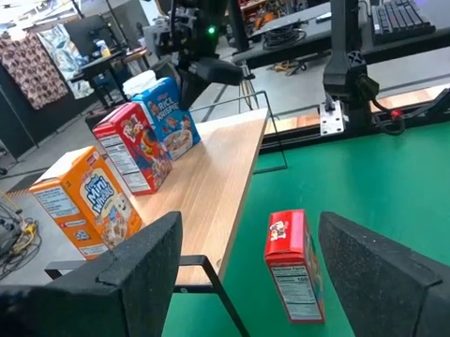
> What gripper opening do I need for the red box @ (124,132)? Give it in cm. Number only.
8
> What is the maximum extent of the red box @ (124,132)? Give it in cm. Number only.
13
> Which one is more in the foreground, the red box @ (124,132) or the blue box @ (172,122)?
red box
